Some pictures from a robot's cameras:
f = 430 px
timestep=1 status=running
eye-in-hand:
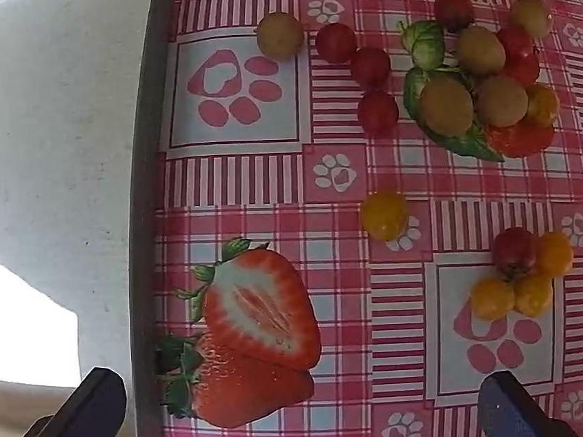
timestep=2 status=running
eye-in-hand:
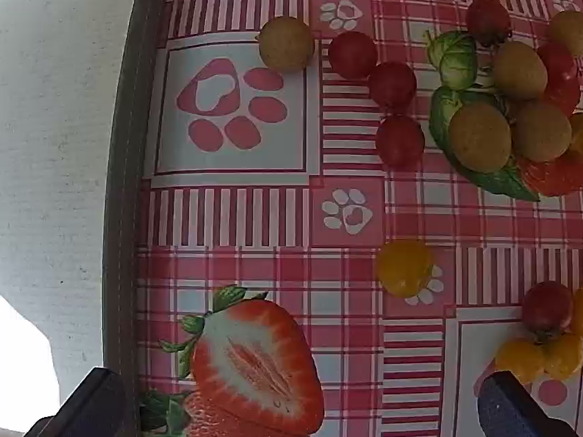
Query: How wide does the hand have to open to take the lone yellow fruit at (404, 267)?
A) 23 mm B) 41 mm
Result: A
